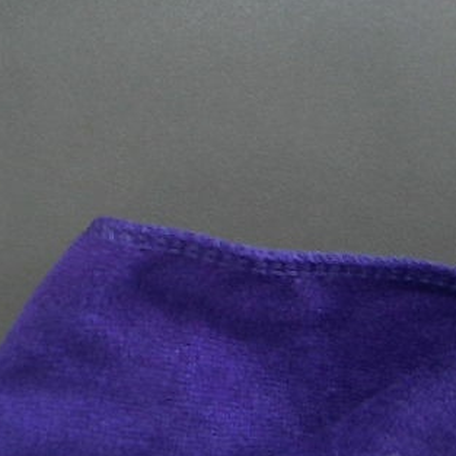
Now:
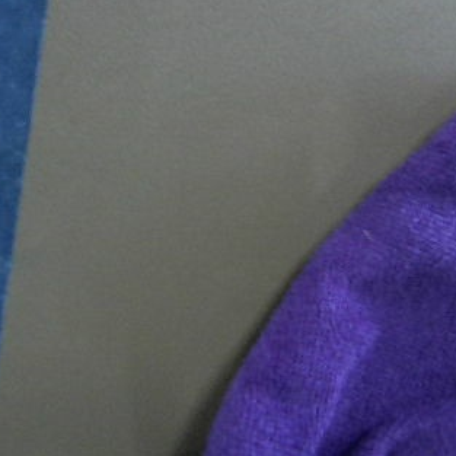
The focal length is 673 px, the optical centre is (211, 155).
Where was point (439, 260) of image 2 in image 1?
[22, 438]
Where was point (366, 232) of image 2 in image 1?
out of view
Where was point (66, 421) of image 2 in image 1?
out of view
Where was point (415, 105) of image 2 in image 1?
[10, 296]
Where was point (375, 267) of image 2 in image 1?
out of view
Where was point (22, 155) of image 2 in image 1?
out of view
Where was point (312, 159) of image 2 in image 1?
out of view
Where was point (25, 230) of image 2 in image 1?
out of view
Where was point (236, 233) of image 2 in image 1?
out of view
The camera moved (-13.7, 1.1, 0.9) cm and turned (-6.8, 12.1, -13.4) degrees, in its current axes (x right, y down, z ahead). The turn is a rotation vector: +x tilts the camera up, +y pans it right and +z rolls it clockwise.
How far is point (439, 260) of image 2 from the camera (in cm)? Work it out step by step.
Same point in image 1: (22, 438)
Lens distortion: small
With the camera's turn undone = (22, 438) rotated by (6.8, -12.1, 13.4) degrees = (-188, 300)
Disparity in x = -188 − 439 = -627 px
Pixels from centre = -188 − 211 = -399 px
Depth = (focal length × move right − pixels from centre × move ahead) ÷ disparity = (673 × (-13.7) − (-399) × 0.9) ÷ (-627) = (-9220.1 − (-359.1)) ÷ (-627) = -8861 ÷ (-627) = 14.1 cm
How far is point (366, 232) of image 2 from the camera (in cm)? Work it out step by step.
Same point in image 1: out of view, so can't triangulate
Depth by eye ≈ 14.1 cm
